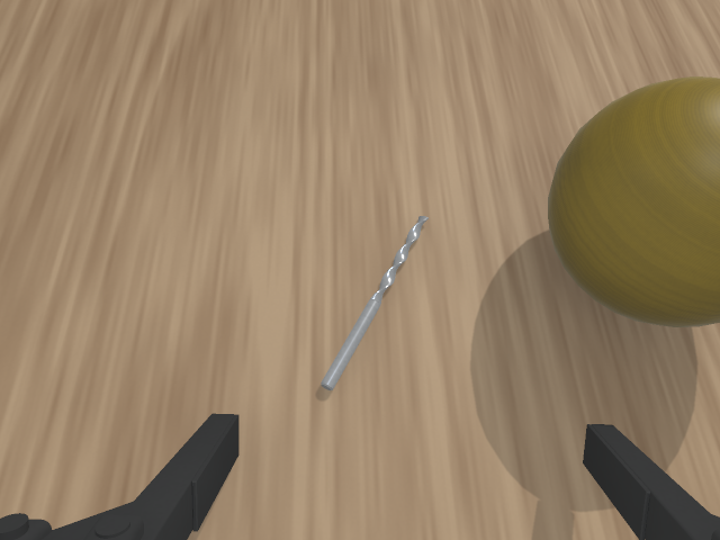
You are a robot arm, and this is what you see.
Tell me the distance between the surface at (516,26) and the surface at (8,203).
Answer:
~8.1 inches
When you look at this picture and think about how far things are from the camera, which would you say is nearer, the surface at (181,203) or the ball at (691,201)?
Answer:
the ball at (691,201)
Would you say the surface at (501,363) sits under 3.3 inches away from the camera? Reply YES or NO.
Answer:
NO
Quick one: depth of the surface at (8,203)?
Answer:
~6.1 inches
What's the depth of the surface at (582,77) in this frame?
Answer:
~8.1 inches
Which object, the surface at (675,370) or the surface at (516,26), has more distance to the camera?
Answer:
the surface at (516,26)
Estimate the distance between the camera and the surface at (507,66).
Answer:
~8.0 inches
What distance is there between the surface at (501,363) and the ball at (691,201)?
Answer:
~2.6 inches
